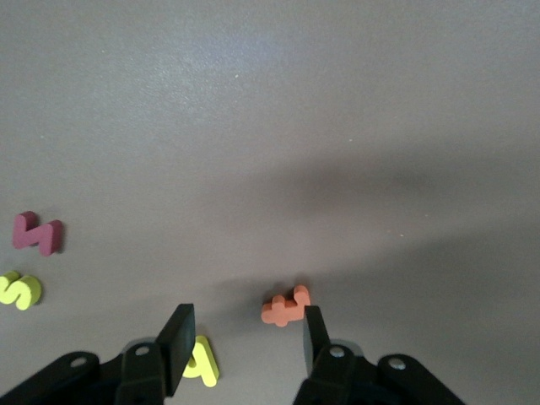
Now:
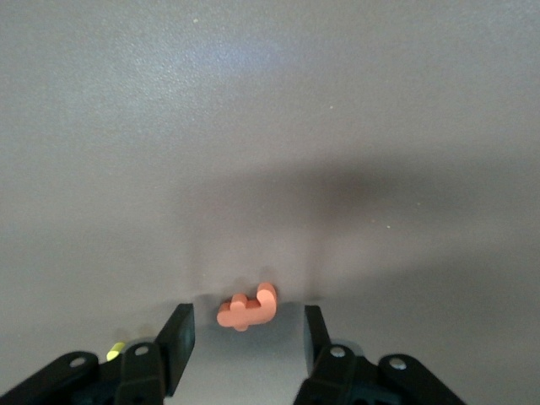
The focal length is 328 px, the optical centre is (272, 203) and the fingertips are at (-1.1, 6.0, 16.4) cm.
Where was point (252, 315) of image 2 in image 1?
[290, 312]
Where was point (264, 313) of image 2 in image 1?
[300, 310]
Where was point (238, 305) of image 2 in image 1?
[278, 304]
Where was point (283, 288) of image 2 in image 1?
[314, 287]
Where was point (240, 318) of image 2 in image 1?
[280, 315]
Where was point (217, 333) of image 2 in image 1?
[261, 329]
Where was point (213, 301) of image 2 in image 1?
[256, 301]
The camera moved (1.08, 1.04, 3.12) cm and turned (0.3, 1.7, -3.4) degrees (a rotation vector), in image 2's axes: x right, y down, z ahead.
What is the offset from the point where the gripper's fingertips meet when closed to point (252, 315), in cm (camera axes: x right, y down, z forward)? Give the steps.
Same point in image 1: (290, 312)
Lens distortion: small
Without the rotation = (290, 312) rotated by (-0.3, -1.7, 3.4) degrees = (274, 314)
Disparity in x = 274 - 252 = 22 px
Pixels from centre = 274 - 272 = 2 px
Depth = (focal length × move right - pixels from centre × move ahead) / disparity = (328 × 1.08 - 2 × 3.12) / 22 = (354.24 - 6.24) / 22 = 348 / 22 = 15.8 cm
Right of the camera = (x - centre x) × depth / focal length = (252 - 272) × 15.8 / 328 = -1.0 cm
Down from the camera = (y - centre y) × depth / focal length = (315 - 203) × 15.8 / 328 = 5.4 cm
From the fingertips = (right, down, depth) - fingertips = (-1.0, 5.4, 15.8) - (-1.1, 6.0, 16.4) = (0.1, -0.6, -0.6) cm
Between the fingers? yes
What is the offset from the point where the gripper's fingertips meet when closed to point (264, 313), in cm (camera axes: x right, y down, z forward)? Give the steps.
Same point in image 1: (300, 310)
Lens distortion: small
Without the rotation = (300, 310) rotated by (-0.3, -1.7, 3.4) degrees = (284, 313)
Disparity in x = 284 - 264 = 20 px
Pixels from centre = 284 - 272 = 12 px
Depth = (focal length × move right - pixels from centre × move ahead) / disparity = (328 × 1.08 - 12 × 3.12) / 20 = (354.24 - 37.44) / 20 = 316.8 / 20 = 15.8 cm
Right of the camera = (x - centre x) × depth / focal length = (264 - 272) × 15.8 / 328 = -0.4 cm
Down from the camera = (y - centre y) × depth / focal length = (313 - 203) × 15.8 / 328 = 5.3 cm
From the fingertips = (right, down, depth) - fingertips = (-0.4, 5.3, 15.8) - (-1.1, 6.0, 16.4) = (0.7, -0.7, -0.6) cm
Between the fingers? yes
